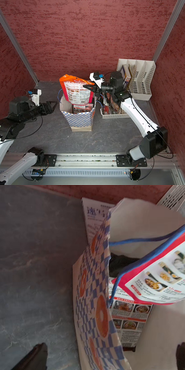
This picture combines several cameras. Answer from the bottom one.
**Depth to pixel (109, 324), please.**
16.1 cm from the camera.

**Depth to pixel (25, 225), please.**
46.9 cm from the camera.

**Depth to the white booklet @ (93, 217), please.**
56.5 cm from the camera.

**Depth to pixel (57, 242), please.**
48.3 cm from the camera.

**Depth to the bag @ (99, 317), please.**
19.1 cm from the camera.

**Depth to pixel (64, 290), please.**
43.4 cm from the camera.

